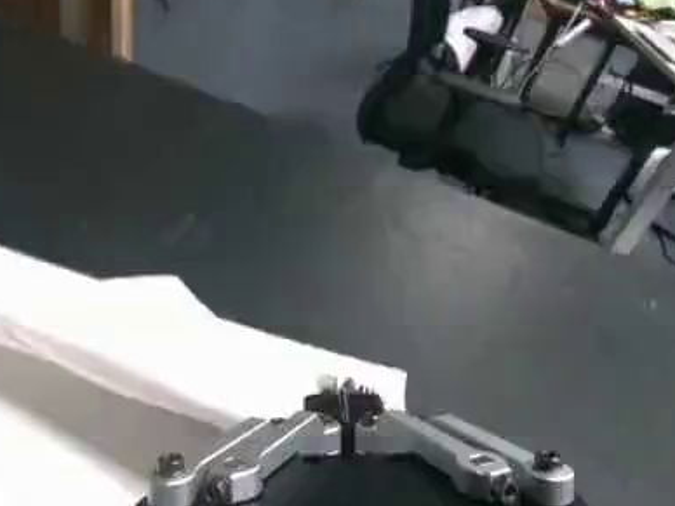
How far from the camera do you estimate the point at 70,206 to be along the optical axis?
0.378 metres

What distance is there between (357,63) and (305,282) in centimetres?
324.7

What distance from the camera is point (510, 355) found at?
15.14 inches

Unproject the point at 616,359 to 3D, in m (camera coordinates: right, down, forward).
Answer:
(0.201, 0.077, 0.415)

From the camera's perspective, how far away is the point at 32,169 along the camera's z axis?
0.397m

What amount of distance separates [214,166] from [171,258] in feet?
0.422

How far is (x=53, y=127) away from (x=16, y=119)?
2.9 centimetres

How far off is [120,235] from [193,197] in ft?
0.244

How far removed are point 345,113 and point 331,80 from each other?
0.401m

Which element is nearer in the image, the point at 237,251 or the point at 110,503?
the point at 110,503

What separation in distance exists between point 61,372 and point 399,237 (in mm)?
275

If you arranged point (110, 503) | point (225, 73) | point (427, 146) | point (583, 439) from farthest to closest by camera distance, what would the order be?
point (225, 73)
point (427, 146)
point (583, 439)
point (110, 503)

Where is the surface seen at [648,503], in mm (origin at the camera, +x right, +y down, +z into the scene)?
(171, 138, 316)

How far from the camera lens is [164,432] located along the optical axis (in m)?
0.266

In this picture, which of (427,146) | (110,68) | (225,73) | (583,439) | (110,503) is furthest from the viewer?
(225,73)

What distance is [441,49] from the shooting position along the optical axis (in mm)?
1606

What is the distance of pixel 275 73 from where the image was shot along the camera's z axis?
2927 millimetres

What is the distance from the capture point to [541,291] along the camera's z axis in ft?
1.506

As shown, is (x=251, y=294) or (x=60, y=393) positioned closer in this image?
(x=60, y=393)

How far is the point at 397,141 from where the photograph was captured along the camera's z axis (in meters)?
1.584

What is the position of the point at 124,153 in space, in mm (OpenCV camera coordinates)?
(-171, -79, 448)

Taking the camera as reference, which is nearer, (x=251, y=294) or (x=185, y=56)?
(x=251, y=294)

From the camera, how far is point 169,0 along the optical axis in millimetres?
3311
